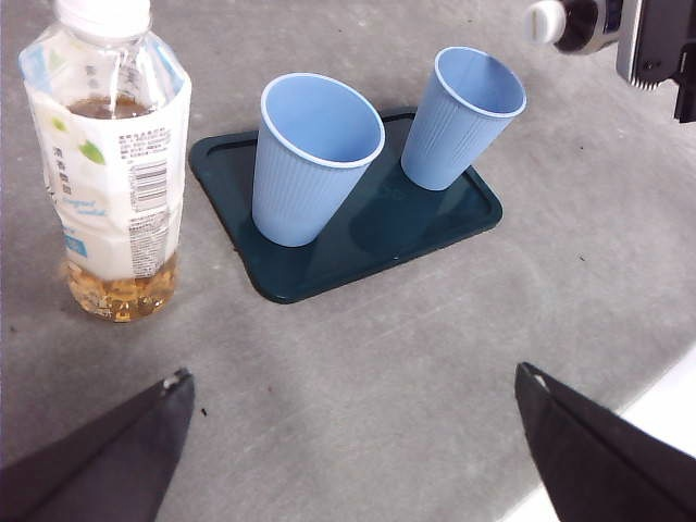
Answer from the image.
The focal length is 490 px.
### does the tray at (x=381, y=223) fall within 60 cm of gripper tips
Yes

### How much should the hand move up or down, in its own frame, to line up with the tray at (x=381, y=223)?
Down 4.9 cm

